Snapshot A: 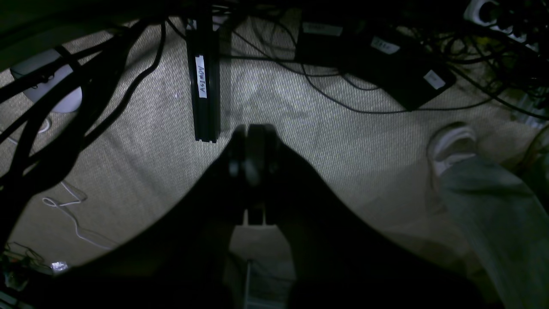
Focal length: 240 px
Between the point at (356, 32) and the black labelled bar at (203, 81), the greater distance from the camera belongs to the black labelled bar at (203, 81).
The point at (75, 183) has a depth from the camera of 90.5 cm.
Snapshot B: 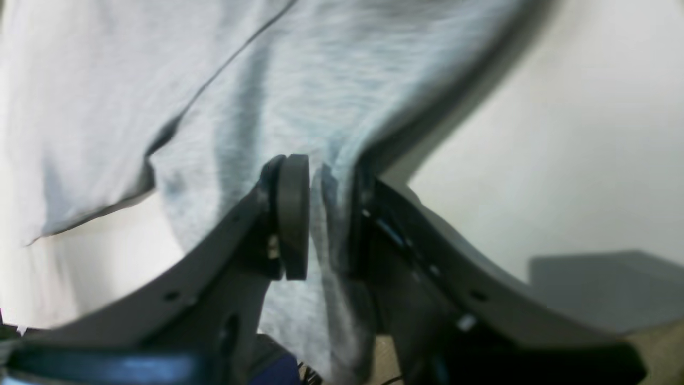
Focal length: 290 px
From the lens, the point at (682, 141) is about 7.2 cm away.
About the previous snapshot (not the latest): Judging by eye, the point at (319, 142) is 69.1 cm from the camera.
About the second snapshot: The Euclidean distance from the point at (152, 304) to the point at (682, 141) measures 12.7 cm.
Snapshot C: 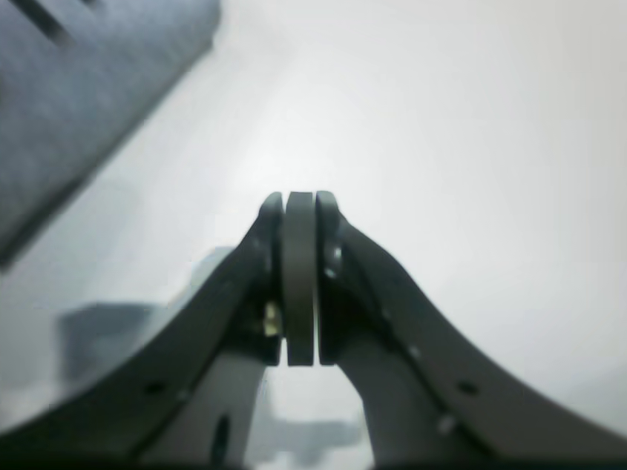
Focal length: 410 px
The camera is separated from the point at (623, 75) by 21.9 cm.
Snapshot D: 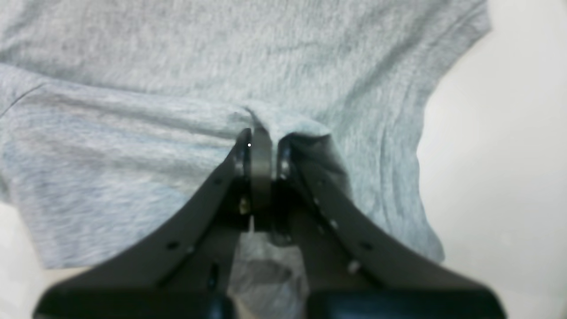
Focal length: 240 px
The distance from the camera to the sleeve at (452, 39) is 14.6 cm.
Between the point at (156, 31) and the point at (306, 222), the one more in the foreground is the point at (306, 222).
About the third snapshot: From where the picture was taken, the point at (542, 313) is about 20.8 cm away.
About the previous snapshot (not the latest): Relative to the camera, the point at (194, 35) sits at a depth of 15.4 cm.
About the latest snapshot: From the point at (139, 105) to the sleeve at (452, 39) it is 18.5 cm.
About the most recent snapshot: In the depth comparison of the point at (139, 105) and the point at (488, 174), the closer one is the point at (139, 105).
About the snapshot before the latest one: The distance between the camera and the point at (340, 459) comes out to 18.6 cm.
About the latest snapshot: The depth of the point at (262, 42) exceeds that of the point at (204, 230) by 7.5 cm.
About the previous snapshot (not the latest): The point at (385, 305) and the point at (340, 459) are 14.5 cm apart.
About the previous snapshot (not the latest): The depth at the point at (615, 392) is 21.9 cm.
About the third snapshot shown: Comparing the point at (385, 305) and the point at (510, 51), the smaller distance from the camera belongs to the point at (385, 305).
